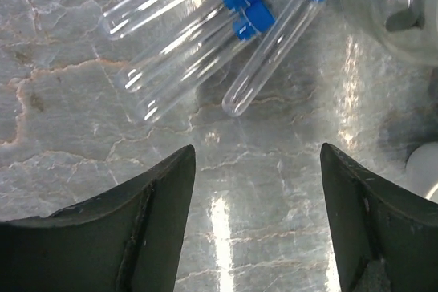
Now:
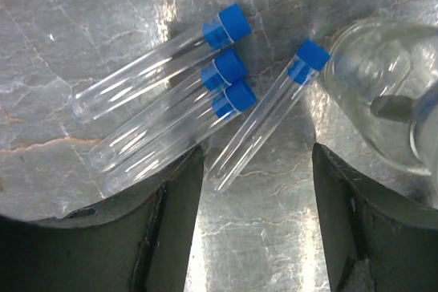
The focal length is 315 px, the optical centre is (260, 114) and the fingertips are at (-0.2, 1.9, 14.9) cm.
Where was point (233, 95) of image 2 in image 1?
[252, 15]
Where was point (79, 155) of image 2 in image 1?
[108, 77]
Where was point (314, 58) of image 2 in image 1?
out of view
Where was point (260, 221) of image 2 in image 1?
[276, 152]
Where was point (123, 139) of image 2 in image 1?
[148, 61]
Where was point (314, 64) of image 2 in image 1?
out of view
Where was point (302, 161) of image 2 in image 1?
[317, 88]
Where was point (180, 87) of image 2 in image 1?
[202, 7]
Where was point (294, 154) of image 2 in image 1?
[309, 81]
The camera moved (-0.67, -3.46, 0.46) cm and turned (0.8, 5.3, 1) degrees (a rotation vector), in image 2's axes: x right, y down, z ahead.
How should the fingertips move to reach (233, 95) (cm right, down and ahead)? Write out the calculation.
Same point in image 1: (252, 15)
Lens distortion: small
With the camera's turn undone = (252, 15) rotated by (-0.8, -5.3, -1) degrees = (221, 20)
Shift in y = 20 − 95 = -75 px
Pixels from centre = 20 − 114 = -94 px
Depth = (focal length × move down − pixels from centre × move ahead) / shift = (315 × (-3.46) − (-94) × 0.46) / (-75) = (-1089.9 − (-43.24)) / (-75) = -1046.66 / (-75) = 14.0 cm
Right of the camera = (x − centre x) × depth / focal length = (233 − 260) × 14.0 / 315 = -1.2 cm
Down from the camera = (y − centre y) × depth / focal length = (95 − 114) × 14.0 / 315 = -0.8 cm
From the fingertips = (right, down, depth) − fingertips = (-1.2, -0.8, 14.0) − (-0.2, 1.9, 14.9) = (-1.0, -2.7, -0.9) cm
If I closed now, would that point be between the fingertips? no
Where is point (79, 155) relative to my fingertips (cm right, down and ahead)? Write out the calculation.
Same point in image 1: (108, 77)
Lens distortion: small
With the camera's turn undone = (108, 77) rotated by (-0.8, -5.3, -1) degrees = (70, 83)
Shift in y = 83 − 155 = -72 px
Pixels from centre = 83 − 114 = -31 px
Depth = (focal length × move down − pixels from centre × move ahead) / shift = (315 × (-3.46) − (-31) × 0.46) / (-72) = (-1089.9 − (-14.26)) / (-72) = -1075.64 / (-72) = 14.9 cm
Right of the camera = (x − centre x) × depth / focal length = (79 − 260) × 14.9 / 315 = -8.6 cm
Down from the camera = (y − centre y) × depth / focal length = (155 − 114) × 14.9 / 315 = 1.9 cm
From the fingertips = (right, down, depth) − fingertips = (-8.6, 1.9, 14.9) − (-0.2, 1.9, 14.9) = (-8.4, 0.0, 0.0) cm
If I closed now, would that point be between the fingertips? no
